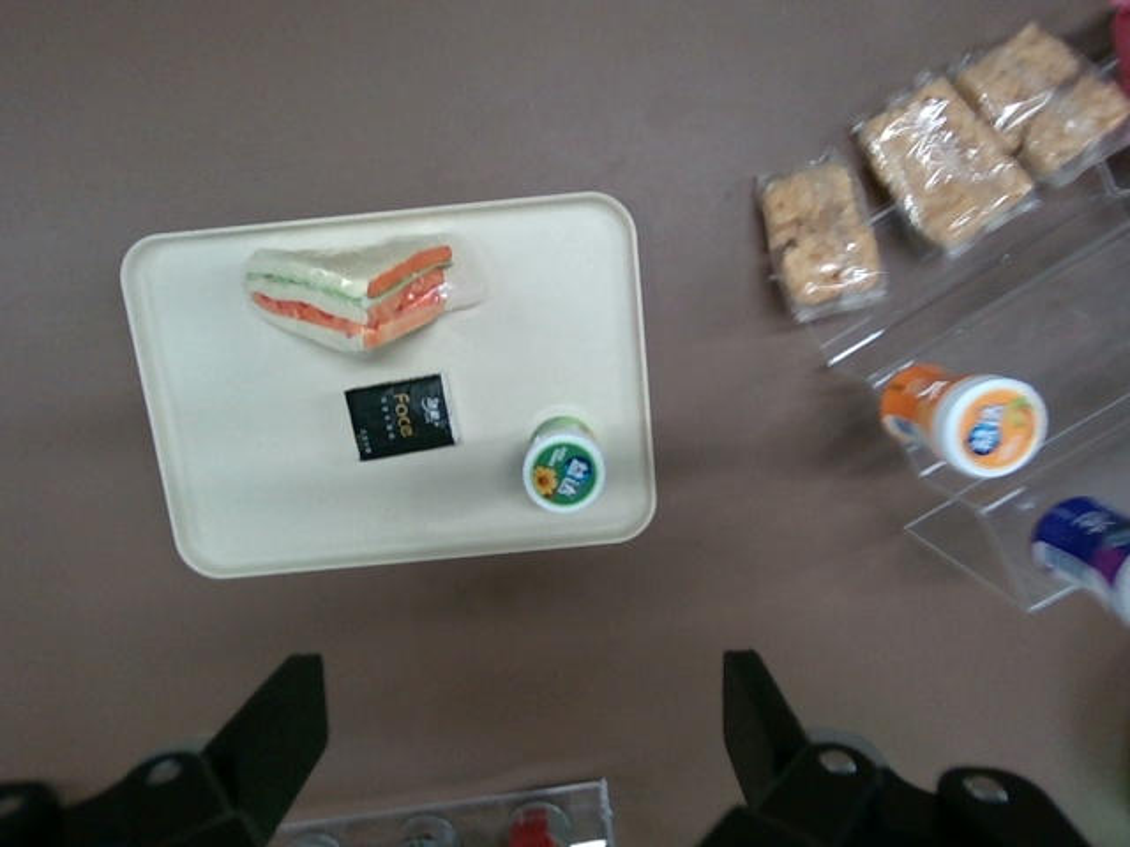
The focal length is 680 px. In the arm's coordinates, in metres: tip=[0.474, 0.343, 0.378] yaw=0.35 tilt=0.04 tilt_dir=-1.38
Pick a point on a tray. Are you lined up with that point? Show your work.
Tray: pixel (272, 493)
Where the gripper would land: (563, 423)
Error right in the image: about -0.232 m
Error up in the image: about -0.060 m
Image right, in the arm's axes = (cos(yaw), sin(yaw)) = (cos(0.35), sin(0.35)) = (0.939, 0.343)
Image up, in the arm's axes = (-sin(yaw), cos(yaw)) = (-0.343, 0.939)
Move = error right * image right + error up * image up = -0.232 * (0.939, 0.343) + (-0.060) * (-0.343, 0.939) = (-0.197, -0.136) m
Goal = tip + move = (0.474, 0.343) + (-0.197, -0.136) = (0.277, 0.207) m
Distance to move = sqrt((-0.197)^2 + (-0.136)^2) = 0.239 m
Lined up (within 0.02 m)? 0.239 >= 0.02, so no
